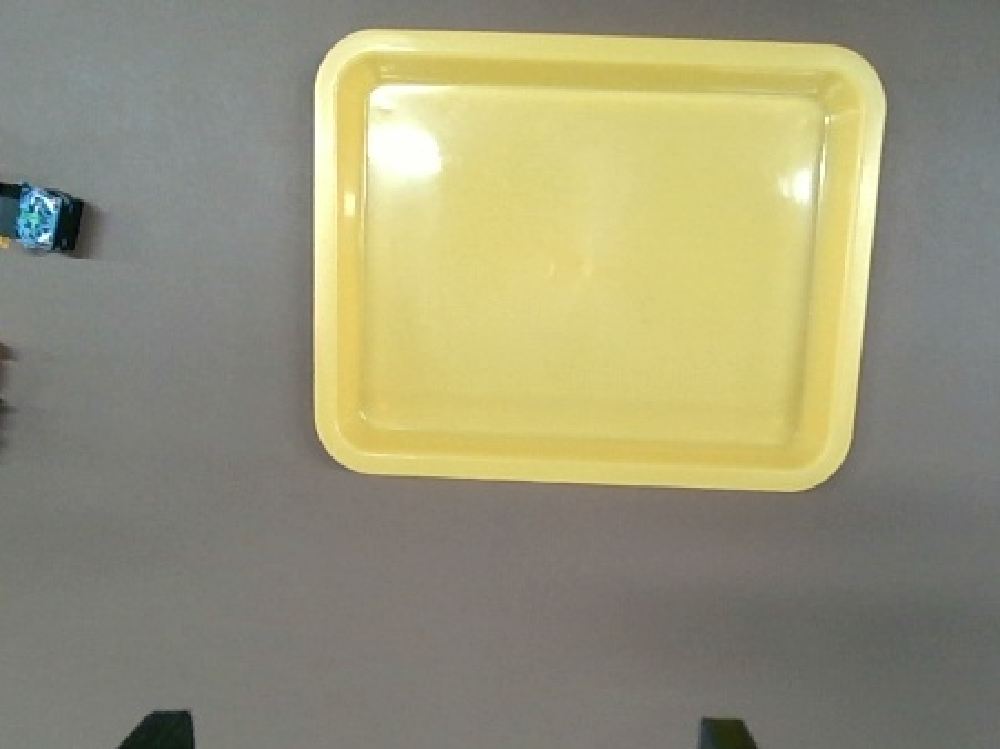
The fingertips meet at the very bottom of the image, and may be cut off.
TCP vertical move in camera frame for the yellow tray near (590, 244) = Up
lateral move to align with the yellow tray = Right by 0.065 m
